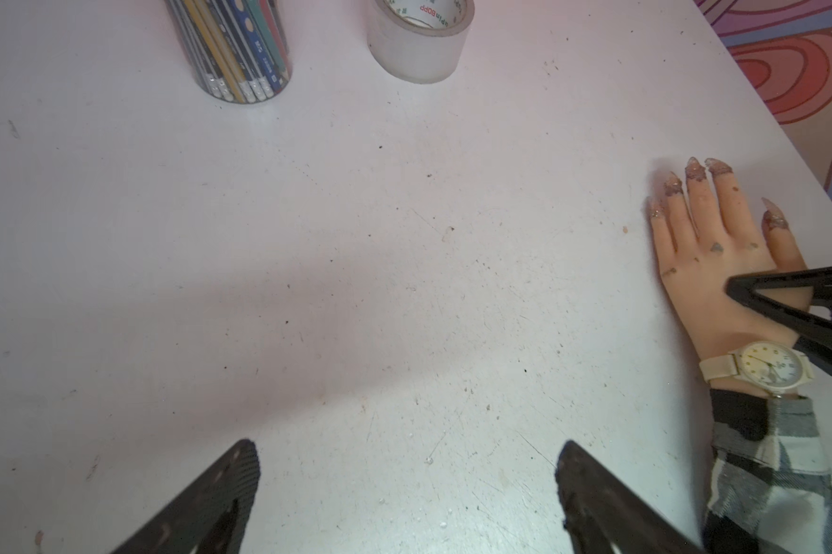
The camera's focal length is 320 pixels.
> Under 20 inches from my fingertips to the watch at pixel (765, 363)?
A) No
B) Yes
B
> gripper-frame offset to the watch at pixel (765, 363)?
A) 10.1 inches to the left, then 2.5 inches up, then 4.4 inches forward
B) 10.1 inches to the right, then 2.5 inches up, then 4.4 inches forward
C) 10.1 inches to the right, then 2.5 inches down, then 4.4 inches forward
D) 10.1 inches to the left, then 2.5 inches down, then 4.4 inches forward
C
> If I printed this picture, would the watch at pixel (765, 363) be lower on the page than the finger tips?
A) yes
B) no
B
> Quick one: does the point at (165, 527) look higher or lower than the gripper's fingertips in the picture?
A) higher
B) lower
B
